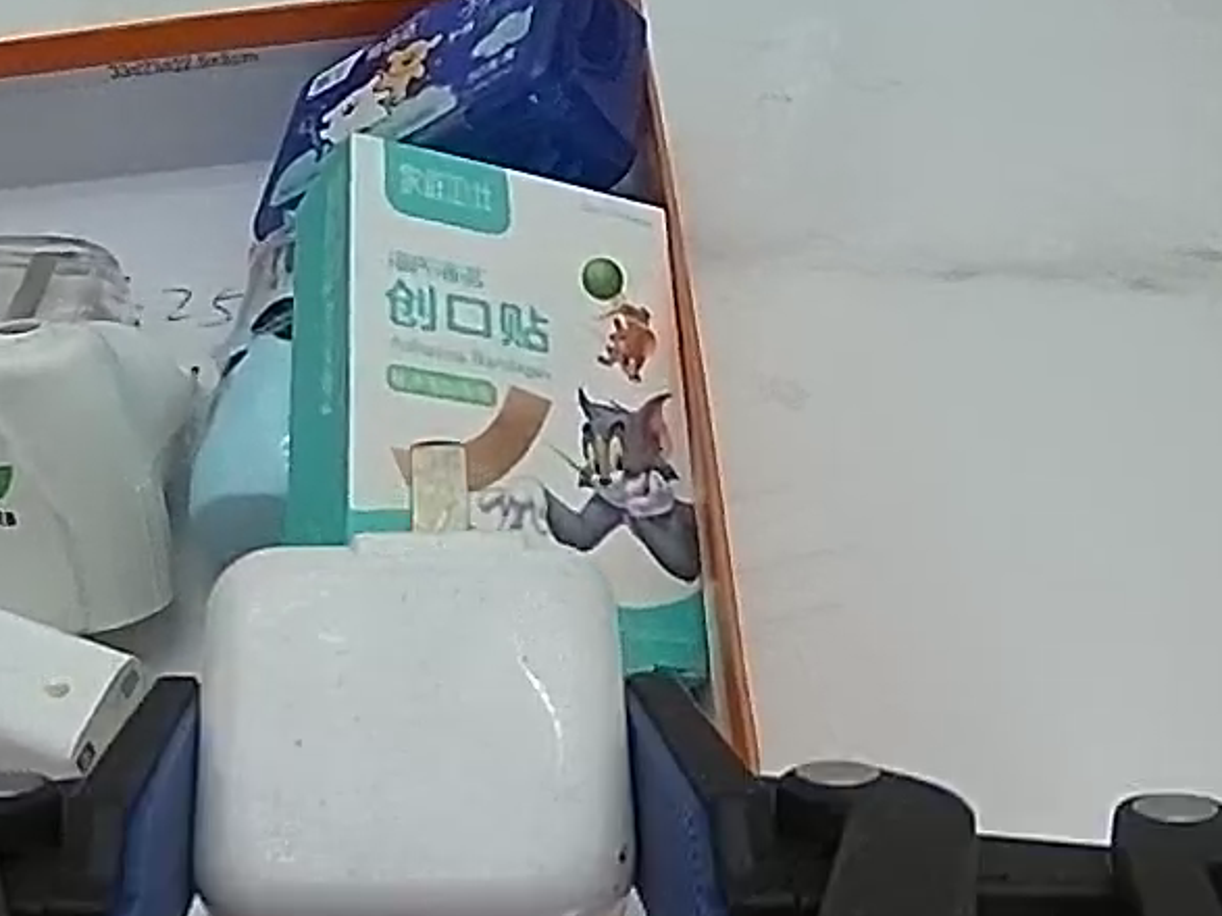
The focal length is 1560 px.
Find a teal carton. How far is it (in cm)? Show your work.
Location: (479, 323)
Edge pixels: (292, 406), (683, 412)
Apparent size = √((683 - 292)² + (412 - 406)²) = 391 px
True size ≈ 7.3 cm
Depth = focal length · true size / apparent size = 1560 · 7.3 / 391 = 29.1 cm
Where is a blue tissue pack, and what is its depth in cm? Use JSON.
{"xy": [515, 71], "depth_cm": 31.5}
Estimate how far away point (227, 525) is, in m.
0.297
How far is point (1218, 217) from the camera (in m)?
0.357
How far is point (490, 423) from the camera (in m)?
0.272
